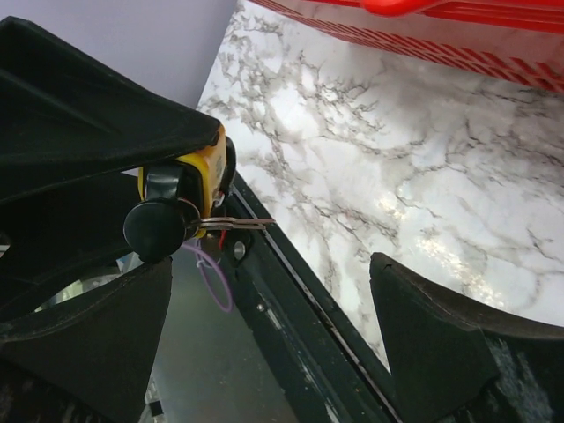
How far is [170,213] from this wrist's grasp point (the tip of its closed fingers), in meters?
0.048

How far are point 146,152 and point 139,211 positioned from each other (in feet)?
0.067

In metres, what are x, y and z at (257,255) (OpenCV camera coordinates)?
(-0.042, 0.065, 0.544)

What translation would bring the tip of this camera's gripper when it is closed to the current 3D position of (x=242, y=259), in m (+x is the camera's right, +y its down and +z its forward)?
(-0.062, 0.056, 0.421)

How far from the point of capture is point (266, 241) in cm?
53.5

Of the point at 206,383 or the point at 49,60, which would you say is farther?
the point at 206,383

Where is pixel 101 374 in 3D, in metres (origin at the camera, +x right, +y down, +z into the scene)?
(-0.048, 0.042, 0.090)

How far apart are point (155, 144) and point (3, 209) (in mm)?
82

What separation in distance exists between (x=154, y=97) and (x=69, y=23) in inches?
23.81

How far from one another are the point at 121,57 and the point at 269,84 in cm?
30.4

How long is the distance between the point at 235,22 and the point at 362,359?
2.010 ft

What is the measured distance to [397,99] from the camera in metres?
0.379

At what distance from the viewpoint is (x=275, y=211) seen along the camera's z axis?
521mm

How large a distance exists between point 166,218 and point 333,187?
0.337 metres

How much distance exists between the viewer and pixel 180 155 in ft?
0.417

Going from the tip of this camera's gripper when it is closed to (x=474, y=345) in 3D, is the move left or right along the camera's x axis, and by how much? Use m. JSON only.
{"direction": "right", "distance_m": 0.043}

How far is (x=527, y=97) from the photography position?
287mm

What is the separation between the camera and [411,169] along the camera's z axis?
0.360 metres

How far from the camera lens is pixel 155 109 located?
0.129 m

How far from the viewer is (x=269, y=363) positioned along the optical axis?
50.4 centimetres

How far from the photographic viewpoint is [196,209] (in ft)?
0.432

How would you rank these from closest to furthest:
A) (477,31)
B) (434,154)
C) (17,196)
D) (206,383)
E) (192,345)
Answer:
(17,196), (477,31), (434,154), (206,383), (192,345)

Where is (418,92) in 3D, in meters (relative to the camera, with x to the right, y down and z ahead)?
(0.140, -0.127, 0.361)

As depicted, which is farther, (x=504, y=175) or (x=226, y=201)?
(x=226, y=201)

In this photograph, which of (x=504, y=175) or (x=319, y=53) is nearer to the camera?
(x=504, y=175)

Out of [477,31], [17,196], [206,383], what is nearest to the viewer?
[17,196]

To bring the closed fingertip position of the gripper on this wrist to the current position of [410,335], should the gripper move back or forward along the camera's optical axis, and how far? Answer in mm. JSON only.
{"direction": "back", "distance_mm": 48}
